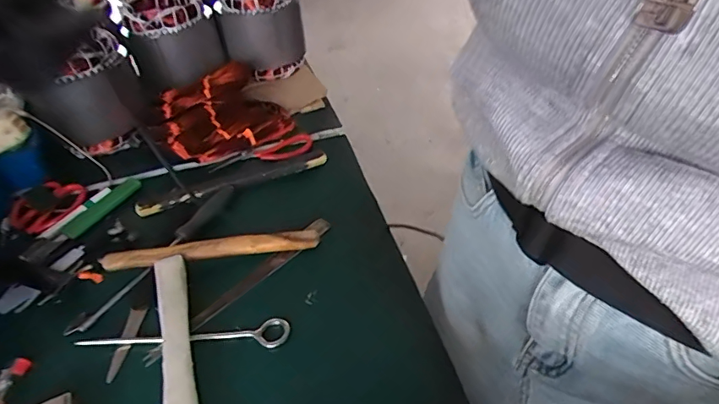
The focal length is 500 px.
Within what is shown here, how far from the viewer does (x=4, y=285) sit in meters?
0.57

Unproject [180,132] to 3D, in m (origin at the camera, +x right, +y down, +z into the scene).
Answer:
(-0.257, -0.100, 0.716)

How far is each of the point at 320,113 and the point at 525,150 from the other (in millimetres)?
595

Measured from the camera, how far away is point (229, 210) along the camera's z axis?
648 millimetres

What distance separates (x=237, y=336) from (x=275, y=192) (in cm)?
22.0

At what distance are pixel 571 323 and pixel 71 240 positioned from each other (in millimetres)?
596

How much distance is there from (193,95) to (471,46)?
567 millimetres

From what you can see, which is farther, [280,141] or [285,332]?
[280,141]

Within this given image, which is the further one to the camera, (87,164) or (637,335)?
(87,164)

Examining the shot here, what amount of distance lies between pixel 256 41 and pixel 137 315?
0.53 m

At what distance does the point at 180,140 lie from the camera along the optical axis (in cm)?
72.2

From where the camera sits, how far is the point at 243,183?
67.8 centimetres

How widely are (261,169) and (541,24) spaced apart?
54.7cm

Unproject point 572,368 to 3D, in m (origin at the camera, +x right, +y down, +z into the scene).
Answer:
(0.152, 0.119, 0.358)

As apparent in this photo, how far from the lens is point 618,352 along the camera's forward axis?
31.8cm

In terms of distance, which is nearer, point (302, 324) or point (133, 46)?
point (302, 324)

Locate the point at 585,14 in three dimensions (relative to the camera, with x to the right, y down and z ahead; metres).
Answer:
(0.082, -0.068, 0.181)

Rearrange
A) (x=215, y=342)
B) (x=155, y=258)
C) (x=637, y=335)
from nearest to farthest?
(x=637, y=335), (x=215, y=342), (x=155, y=258)

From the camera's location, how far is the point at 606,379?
343 millimetres

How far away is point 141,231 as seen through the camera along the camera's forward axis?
2.074ft

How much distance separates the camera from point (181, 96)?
0.76 meters

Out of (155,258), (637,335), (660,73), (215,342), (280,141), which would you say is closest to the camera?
(660,73)

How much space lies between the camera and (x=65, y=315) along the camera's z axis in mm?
547
